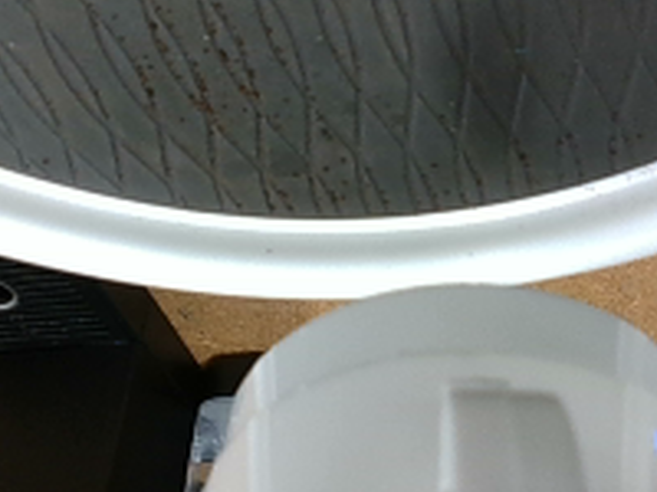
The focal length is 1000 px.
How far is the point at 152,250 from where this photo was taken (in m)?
0.210

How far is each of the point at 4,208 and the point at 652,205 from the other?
0.128 metres

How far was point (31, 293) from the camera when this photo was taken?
1.629ft

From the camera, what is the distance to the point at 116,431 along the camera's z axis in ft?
1.679

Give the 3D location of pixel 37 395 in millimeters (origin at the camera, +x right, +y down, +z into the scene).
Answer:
(-152, 79, 539)

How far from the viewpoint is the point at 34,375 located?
0.547 meters

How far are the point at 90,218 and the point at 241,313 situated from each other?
1.132ft

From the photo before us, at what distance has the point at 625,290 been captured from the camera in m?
0.505

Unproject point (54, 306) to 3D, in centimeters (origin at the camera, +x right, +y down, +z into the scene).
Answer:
(-13.4, 3.0, 50.5)

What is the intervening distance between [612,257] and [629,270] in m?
0.314

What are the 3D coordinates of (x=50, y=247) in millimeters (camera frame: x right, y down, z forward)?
(-56, 0, 209)

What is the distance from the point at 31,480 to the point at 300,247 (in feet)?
1.148

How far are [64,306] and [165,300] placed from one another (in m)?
0.061

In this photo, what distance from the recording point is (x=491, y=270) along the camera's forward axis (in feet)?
0.663

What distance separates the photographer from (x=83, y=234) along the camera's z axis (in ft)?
0.687

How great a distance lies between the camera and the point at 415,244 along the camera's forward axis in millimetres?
207

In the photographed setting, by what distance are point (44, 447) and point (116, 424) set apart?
39 millimetres

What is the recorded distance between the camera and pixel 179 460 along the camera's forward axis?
1.832 feet
